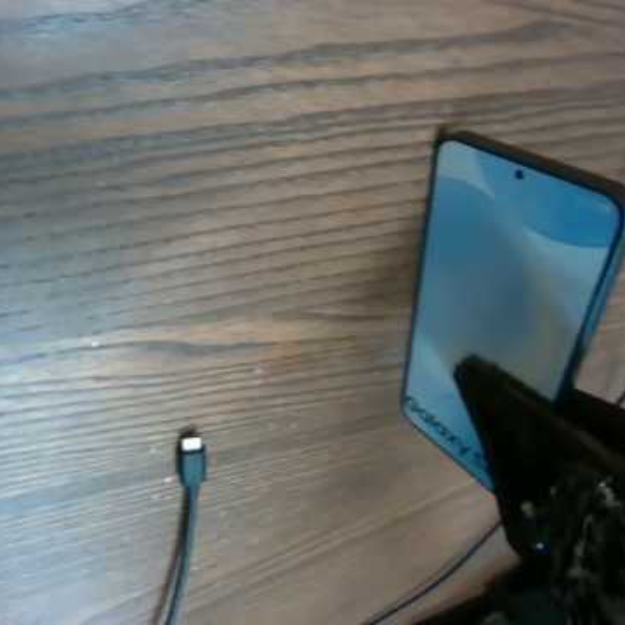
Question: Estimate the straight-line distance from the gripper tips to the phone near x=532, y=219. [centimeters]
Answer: About 16.0 cm.

